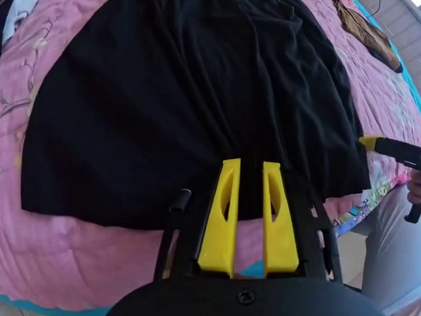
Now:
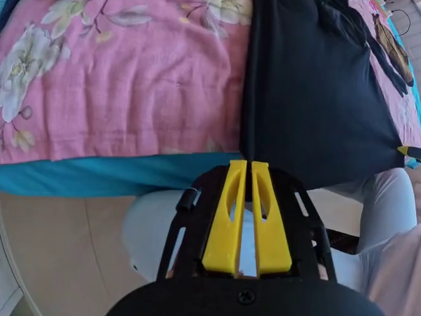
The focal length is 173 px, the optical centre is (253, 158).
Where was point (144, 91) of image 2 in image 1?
out of view
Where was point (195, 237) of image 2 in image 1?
on the gripper
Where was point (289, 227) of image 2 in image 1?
on the gripper
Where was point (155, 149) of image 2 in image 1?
out of view
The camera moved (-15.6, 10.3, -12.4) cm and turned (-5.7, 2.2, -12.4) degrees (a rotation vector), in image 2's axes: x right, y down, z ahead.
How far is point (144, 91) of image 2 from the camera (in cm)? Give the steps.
Match in image 1: out of view, so can't triangulate
Estimated depth ≈ 14.7 cm
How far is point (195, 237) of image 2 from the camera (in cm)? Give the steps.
Match in image 1: it moves with the camera, so can't triangulate
Estimated depth ≈ 6.8 cm
